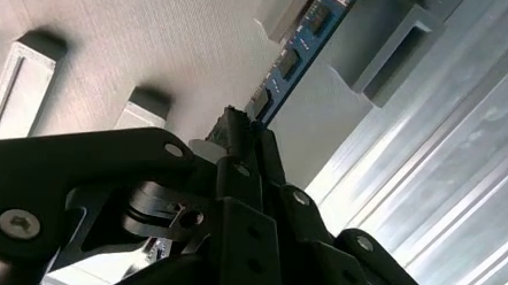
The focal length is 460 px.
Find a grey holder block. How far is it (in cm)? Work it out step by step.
Location: (35, 56)
Endpoints: (0, 80), (44, 99)
Size in the image = √((44 − 0)² + (99 − 80)²) = 48 px
Actual size ≈ 1.8 cm
Depth = focal length × actual size / size in the image = 460 × 1.8 / 48 = 17.2 cm
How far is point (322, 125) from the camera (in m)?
0.195
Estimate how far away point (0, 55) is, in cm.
18.2
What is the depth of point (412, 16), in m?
0.149
